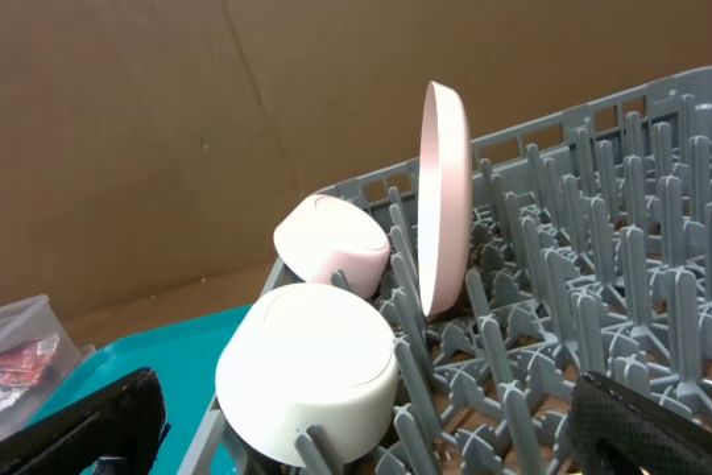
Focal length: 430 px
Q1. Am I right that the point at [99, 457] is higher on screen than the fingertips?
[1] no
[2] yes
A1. [1] no

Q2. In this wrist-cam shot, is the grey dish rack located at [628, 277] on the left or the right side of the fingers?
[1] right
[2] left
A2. [1] right

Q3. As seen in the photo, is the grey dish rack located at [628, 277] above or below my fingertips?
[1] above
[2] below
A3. [1] above

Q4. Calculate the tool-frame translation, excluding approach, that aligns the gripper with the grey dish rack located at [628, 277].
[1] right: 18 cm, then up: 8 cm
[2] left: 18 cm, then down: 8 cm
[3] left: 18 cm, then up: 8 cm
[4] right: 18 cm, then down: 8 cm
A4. [4] right: 18 cm, then down: 8 cm

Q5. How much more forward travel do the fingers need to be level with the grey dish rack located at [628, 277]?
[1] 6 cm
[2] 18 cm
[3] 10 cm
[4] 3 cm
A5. [2] 18 cm

